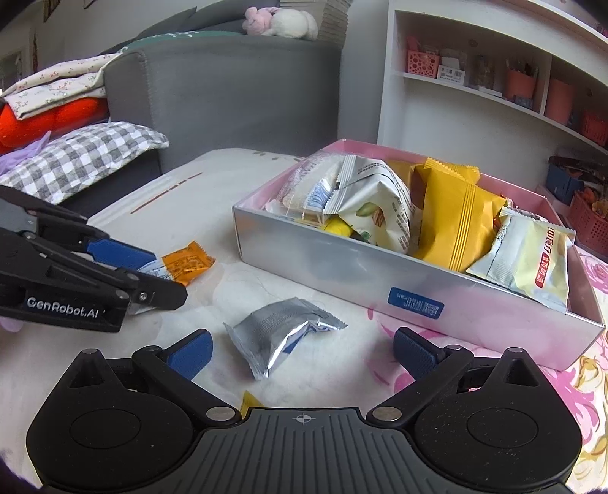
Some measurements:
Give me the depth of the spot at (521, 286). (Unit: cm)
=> 12.1 cm.
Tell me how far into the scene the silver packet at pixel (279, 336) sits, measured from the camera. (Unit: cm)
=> 13.8 cm.
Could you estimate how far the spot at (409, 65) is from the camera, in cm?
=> 71.6 cm.
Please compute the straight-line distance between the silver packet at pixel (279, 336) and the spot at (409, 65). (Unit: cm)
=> 96.1 cm.
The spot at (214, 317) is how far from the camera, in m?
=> 0.168 m.
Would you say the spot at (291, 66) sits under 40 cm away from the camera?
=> Nope.
